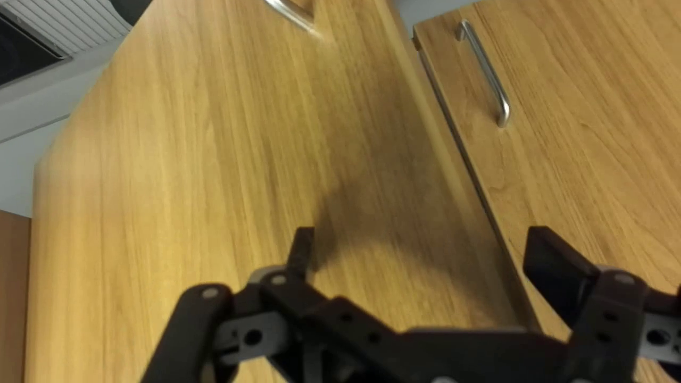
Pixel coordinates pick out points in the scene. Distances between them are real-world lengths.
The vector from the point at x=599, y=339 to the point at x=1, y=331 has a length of 466 mm.
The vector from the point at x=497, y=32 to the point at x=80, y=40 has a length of 936 mm.
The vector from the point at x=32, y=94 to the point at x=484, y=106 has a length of 1149 mm.
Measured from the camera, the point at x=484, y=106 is 360 mm away.
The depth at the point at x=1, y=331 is 356 mm.
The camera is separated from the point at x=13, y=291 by 377 mm.
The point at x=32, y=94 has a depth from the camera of 1009 mm.
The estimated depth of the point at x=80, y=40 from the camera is 899 mm.
